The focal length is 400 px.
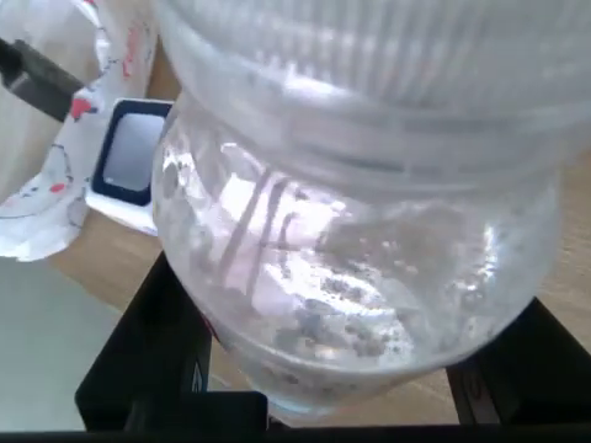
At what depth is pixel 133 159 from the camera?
1.122 ft

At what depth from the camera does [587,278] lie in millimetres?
239

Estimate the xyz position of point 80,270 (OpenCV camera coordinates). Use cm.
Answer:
(-21.8, 4.9, 39.9)

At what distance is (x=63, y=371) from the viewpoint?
1295mm

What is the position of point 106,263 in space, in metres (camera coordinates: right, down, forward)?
(-0.187, 0.042, 0.390)

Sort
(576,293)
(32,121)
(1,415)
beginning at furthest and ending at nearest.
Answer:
1. (1,415)
2. (32,121)
3. (576,293)

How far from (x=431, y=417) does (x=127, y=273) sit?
0.923ft

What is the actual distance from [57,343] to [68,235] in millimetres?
1166

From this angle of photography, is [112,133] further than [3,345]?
No

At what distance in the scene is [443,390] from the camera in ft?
0.811

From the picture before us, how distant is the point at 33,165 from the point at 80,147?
0.168 meters

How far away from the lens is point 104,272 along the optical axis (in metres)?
0.387

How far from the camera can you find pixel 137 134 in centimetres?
34.8

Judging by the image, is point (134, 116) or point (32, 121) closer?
point (134, 116)

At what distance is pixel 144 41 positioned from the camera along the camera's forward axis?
0.404m

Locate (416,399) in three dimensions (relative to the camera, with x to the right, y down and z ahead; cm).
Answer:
(7.4, 10.9, 24.9)

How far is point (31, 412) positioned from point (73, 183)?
1.269 metres

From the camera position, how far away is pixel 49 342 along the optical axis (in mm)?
1360

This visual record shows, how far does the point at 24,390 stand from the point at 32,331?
0.200 metres

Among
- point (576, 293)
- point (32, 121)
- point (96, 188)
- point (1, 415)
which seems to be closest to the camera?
point (576, 293)

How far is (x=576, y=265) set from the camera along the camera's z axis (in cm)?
24.4

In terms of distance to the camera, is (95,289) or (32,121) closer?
(95,289)

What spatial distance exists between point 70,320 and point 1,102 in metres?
1.120
